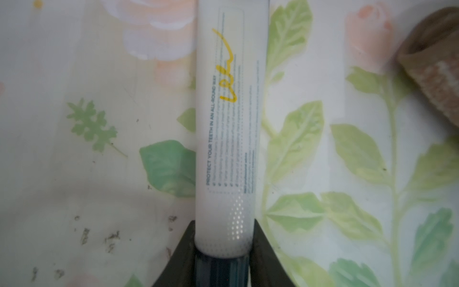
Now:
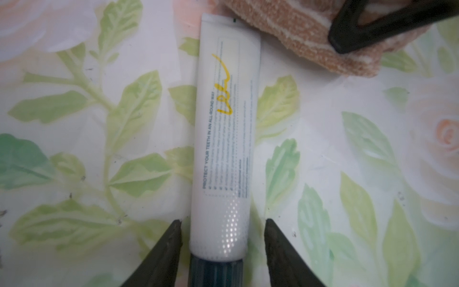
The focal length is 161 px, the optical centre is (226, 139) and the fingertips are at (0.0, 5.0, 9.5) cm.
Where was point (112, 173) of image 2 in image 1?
[269, 203]
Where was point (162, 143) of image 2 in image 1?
[318, 183]
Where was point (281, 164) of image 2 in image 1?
[432, 233]
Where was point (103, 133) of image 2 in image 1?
[264, 160]
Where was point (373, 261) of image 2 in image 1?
out of view
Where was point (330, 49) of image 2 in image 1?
out of view
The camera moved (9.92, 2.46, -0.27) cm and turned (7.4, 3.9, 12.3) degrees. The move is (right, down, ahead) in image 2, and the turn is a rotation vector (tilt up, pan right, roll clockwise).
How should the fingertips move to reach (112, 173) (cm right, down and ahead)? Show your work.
Same point in image 1: (269, 203)
Lens distortion: small
Without the rotation = (269, 203) rotated by (-7.4, -3.9, -12.3) degrees = (275, 217)
Disparity in x = 275 - 112 = 163 px
Pixels from centre = 275 - 226 = 49 px
Depth = (focal length * move right - pixels from centre * move ahead) / disparity = (161 * 9.92 - 49 * (-0.27)) / 163 = (1597.12 - (-13.23)) / 163 = 1610.35 / 163 = 9.9 cm
Right of the camera: about -7.0 cm
Down from the camera: about 1.9 cm
Offset = (right, down, depth) - fingertips = (-7.0, 1.9, 9.9) - (0.0, 5.0, 9.5) = (-7.0, -3.1, 0.4) cm
If I closed now, would that point be between the fingertips? no
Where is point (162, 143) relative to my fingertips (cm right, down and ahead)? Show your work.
Same point in image 1: (318, 183)
Lens distortion: small
Without the rotation = (318, 183) rotated by (-7.4, -3.9, -12.3) degrees = (316, 184)
Disparity in x = 316 - 162 = 154 px
Pixels from centre = 316 - 226 = 90 px
Depth = (focal length * move right - pixels from centre * move ahead) / disparity = (161 * 9.92 - 90 * (-0.27)) / 154 = (1597.12 - (-24.3)) / 154 = 1621.42 / 154 = 10.5 cm
Right of the camera = (x - centre x) * depth / focal length = (162 - 226) * 10.5 / 161 = -4.2 cm
Down from the camera = (y - centre y) * depth / focal length = (143 - 139) * 10.5 / 161 = 0.3 cm
Offset = (right, down, depth) - fingertips = (-4.2, 0.3, 10.5) - (0.0, 5.0, 9.5) = (-4.2, -4.7, 1.0) cm
If I closed now, would that point be between the fingertips? no
